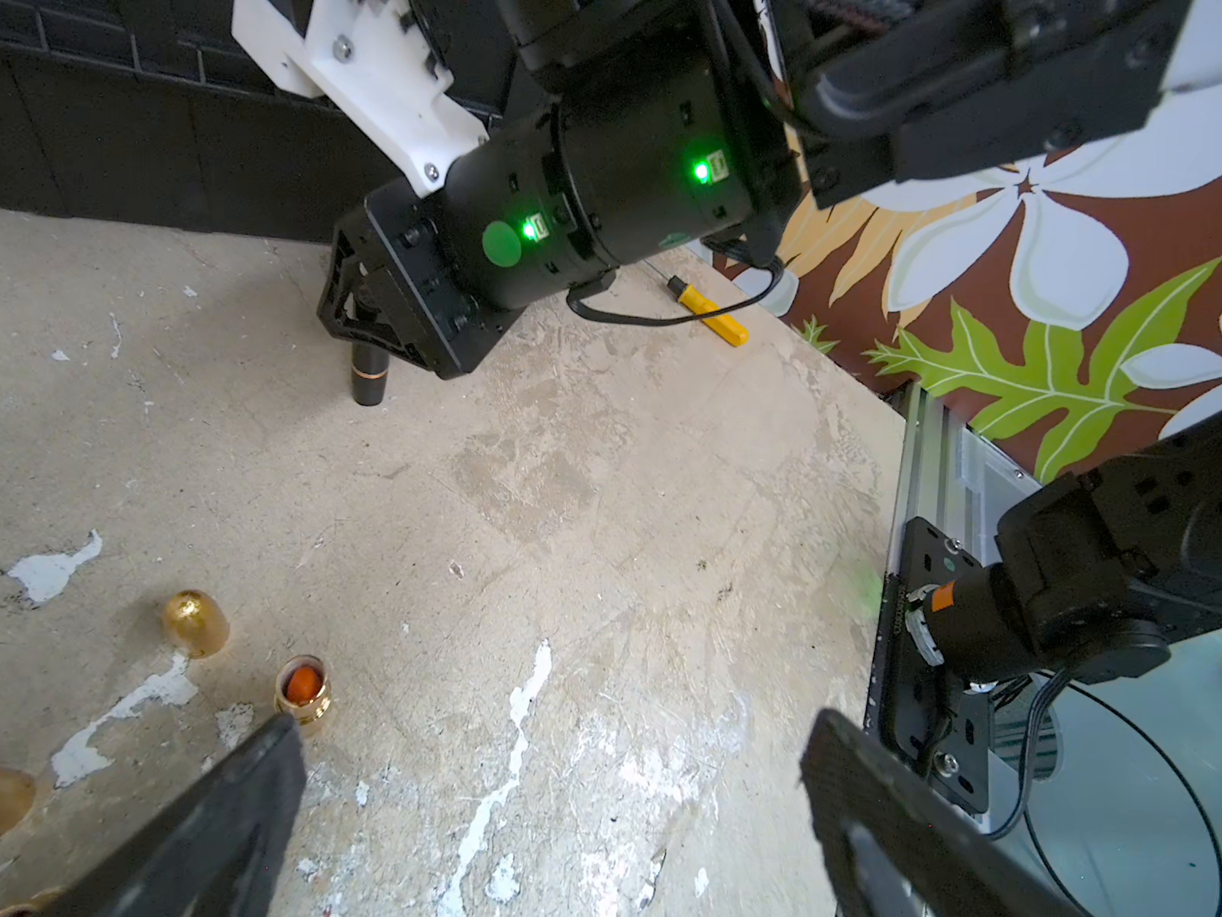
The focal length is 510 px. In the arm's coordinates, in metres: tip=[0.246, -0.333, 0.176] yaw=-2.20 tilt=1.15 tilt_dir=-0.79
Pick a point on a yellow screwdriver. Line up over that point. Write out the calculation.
Yellow screwdriver: at (686, 294)
Spot straight below the gripper: (429, 815)
Offset right in the picture: about 0.177 m
Offset up in the picture: about 0.384 m
Picture right, in the arm's axes = (cos(yaw), sin(yaw)) = (cos(-2.20), sin(-2.20)) = (-0.589, -0.808)
Picture up, in the arm's axes = (-sin(yaw), cos(yaw)) = (0.808, -0.589)
Move = offset right * picture right + offset up * picture up = 0.177 * (-0.589, -0.808) + 0.384 * (0.808, -0.589) = (0.206, -0.369) m
Target = tip + move = (0.246, -0.333) + (0.206, -0.369) = (0.452, -0.702) m
Length of the move = sqrt(0.206^2 + (-0.369)^2) = 0.423 m
Lined up before moving (within 0.02 m)? 0.423 >= 0.02, so no
